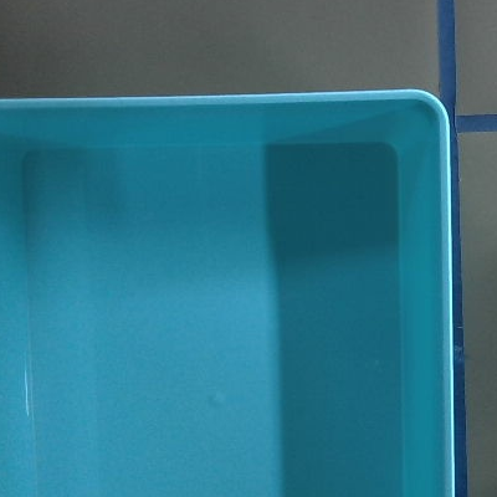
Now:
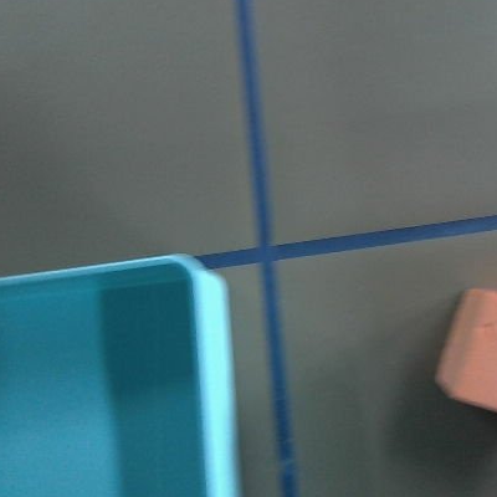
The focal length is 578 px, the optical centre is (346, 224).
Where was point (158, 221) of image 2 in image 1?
[332, 76]
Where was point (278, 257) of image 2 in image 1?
[460, 130]
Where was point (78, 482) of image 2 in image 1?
[228, 351]
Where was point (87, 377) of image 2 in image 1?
[244, 240]
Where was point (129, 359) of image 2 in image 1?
[291, 225]
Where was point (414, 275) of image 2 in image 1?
out of view
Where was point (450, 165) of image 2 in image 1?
out of view
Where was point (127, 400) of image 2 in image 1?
[285, 269]
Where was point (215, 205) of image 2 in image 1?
[397, 63]
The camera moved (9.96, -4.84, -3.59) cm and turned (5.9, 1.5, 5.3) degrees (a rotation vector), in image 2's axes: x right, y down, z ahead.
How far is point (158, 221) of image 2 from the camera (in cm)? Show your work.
Same point in image 1: (332, 76)
Lens distortion: small
With the camera's turn undone = (332, 76) rotated by (-5.9, -1.5, -5.3) degrees = (307, 140)
Disparity in x = 307 - 158 = 149 px
Pixels from centre = 307 - 346 = -39 px
Depth = (focal length × move right - pixels from centre × move ahead) / disparity = (578 × 9.96 - (-39) × (-3.59)) / 149 = (5756.88 - 140.01) / 149 = 5616.87 / 149 = 37.7 cm
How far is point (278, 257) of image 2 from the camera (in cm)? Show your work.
Same point in image 1: (460, 130)
Lens distortion: small
With the camera's turn undone = (460, 130) rotated by (-5.9, -1.5, -5.3) degrees = (437, 181)
Disparity in x = 437 - 278 = 159 px
Pixels from centre = 437 - 346 = 91 px
Depth = (focal length × move right - pixels from centre × move ahead) / disparity = (578 × 9.96 - 91 × (-3.59)) / 159 = (5756.88 - (-326.69)) / 159 = 6083.57 / 159 = 38.3 cm
